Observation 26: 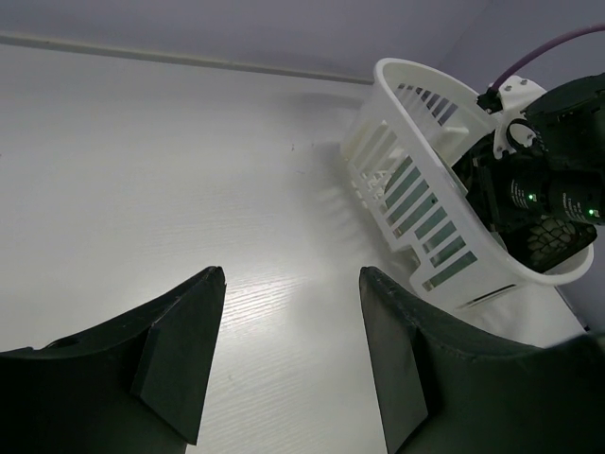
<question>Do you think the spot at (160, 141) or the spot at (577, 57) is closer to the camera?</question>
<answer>the spot at (160, 141)</answer>
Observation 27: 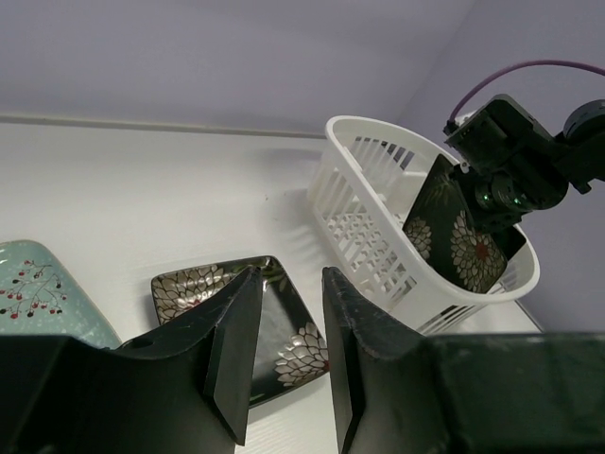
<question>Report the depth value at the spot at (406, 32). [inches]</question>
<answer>approx. 32.4in</answer>
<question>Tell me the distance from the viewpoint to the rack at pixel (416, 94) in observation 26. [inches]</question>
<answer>approx. 25.5in</answer>
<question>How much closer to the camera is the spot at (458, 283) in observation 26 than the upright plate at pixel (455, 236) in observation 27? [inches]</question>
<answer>3.7in</answer>
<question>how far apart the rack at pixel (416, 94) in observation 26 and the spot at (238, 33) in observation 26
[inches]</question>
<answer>approx. 13.3in</answer>
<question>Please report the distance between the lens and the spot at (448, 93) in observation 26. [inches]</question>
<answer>approx. 25.9in</answer>
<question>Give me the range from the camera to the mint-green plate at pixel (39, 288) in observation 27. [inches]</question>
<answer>approx. 15.8in</answer>
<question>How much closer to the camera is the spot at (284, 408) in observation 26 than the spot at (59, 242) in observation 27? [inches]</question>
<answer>3.1in</answer>
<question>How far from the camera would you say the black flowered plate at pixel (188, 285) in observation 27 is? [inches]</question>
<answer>approx. 18.3in</answer>
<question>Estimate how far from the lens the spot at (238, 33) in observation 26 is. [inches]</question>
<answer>approx. 26.0in</answer>
